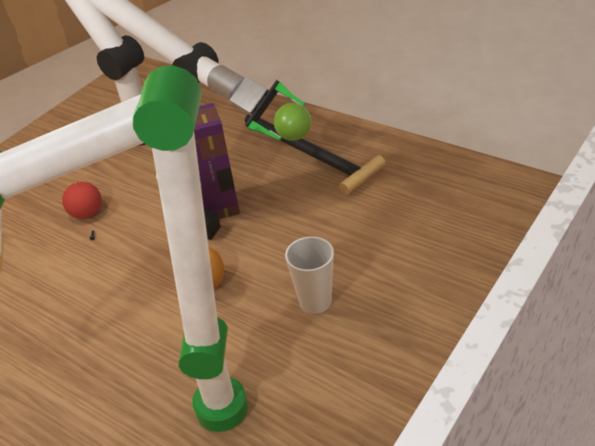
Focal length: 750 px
What's the camera depth reading for the cup seen at x=312, y=280, in metres? Reply in plain English. Answer: 1.16 m or so.
How much further away from here is the box seen at x=214, y=163 than pixel x=193, y=237, in metres? Reply in plain English. Answer: Estimated 0.50 m.
does pixel x=310, y=255 sit closer to the lens than pixel x=108, y=170 does
Yes or no? Answer: yes
Can you tell how much farther the camera is from pixel x=85, y=110 than from the hammer seen at x=333, y=160, in metres? Reply in plain English. Answer: Approximately 0.28 m.
What depth would a depth sensor at the camera report for pixel x=528, y=200, in metres? Reply in plain English. Answer: That's 1.37 m.
I need the actual distance from pixel x=108, y=170 to pixel x=216, y=179, not the on-screen one. (in metres) Reply in plain English. Answer: Somewhere around 0.33 m.
How far does the camera sit from pixel x=310, y=155, in metres? Reply in plain English. Answer: 1.53 m, roughly.
